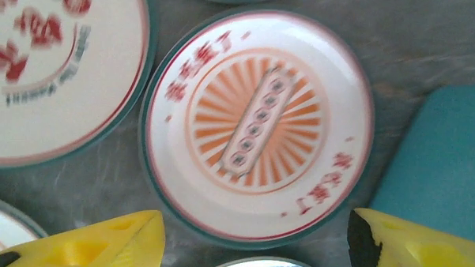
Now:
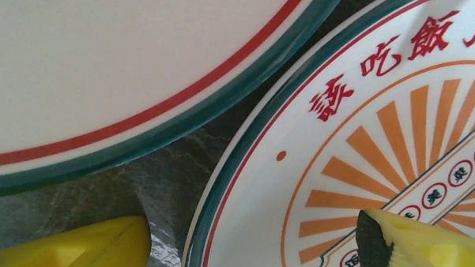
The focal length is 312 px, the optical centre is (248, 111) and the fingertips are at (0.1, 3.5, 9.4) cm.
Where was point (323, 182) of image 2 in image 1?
[198, 125]
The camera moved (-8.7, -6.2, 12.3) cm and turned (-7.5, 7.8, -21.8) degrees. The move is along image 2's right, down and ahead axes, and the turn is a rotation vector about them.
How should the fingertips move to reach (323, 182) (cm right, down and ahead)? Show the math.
Match in image 1: (198, 125)
Lens distortion: small
Without the rotation = (198, 125) rotated by (7.5, -7.8, 21.8) degrees = (160, 56)
Shift in x = 160 − 323 = -163 px
Pixels from centre = 160 − 248 = -88 px
Depth = (focal length × move right − pixels from centre × move ahead) ÷ shift = (312 × (-8.7) − (-88) × 12.3) ÷ (-163) = (-2714.4 − (-1082.4)) ÷ (-163) = -1632 ÷ (-163) = 10.0 cm
Right of the camera = (x − centre x) × depth ÷ focal length = (323 − 248) × 10.0 ÷ 312 = 2.4 cm
Down from the camera = (y − centre y) × depth ÷ focal length = (182 − 111) × 10.0 ÷ 312 = 2.3 cm
From the fingertips = (right, down, depth) − fingertips = (2.4, 2.3, 10.0) − (0.1, 3.5, 9.4) = (2.3, -1.2, 0.6) cm
Would the fingertips close on that exact spot? maybe
